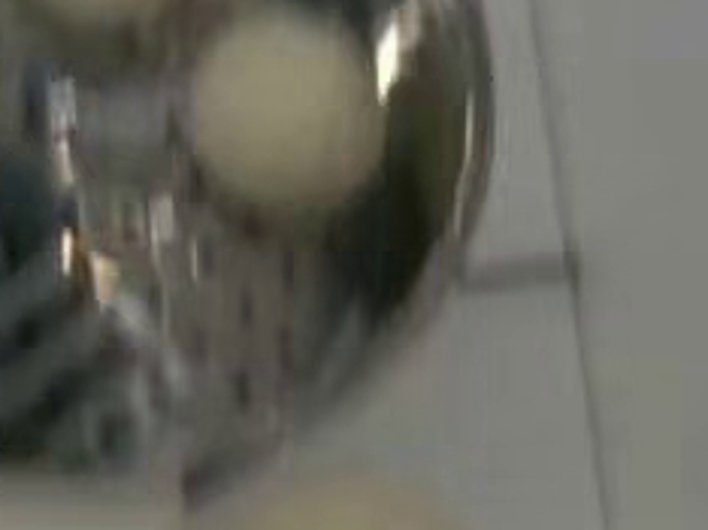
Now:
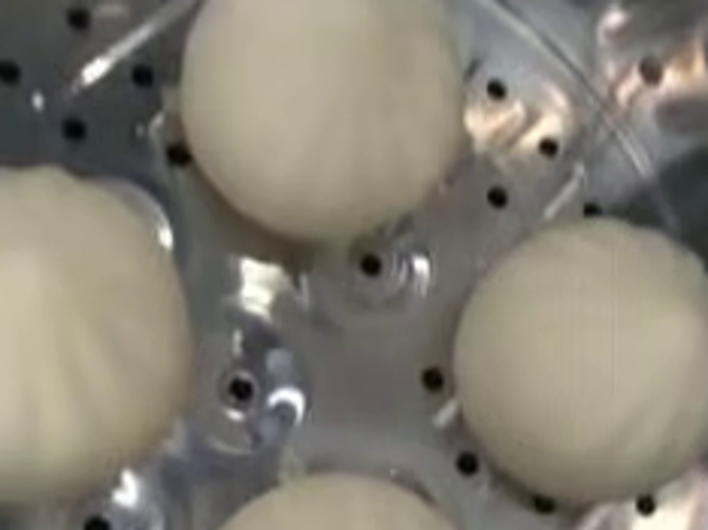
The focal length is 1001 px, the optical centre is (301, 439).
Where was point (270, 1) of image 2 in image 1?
out of view
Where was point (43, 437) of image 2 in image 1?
out of view
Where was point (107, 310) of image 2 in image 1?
out of view
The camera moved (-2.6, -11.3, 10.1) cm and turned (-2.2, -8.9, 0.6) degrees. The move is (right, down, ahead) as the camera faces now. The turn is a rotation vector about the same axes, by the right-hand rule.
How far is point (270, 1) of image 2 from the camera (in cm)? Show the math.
Match in image 1: out of view, so can't triangulate
Estimated depth ≈ 23.1 cm
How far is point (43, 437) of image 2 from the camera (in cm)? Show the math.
Match in image 1: out of view, so can't triangulate
Estimated depth ≈ 21.1 cm
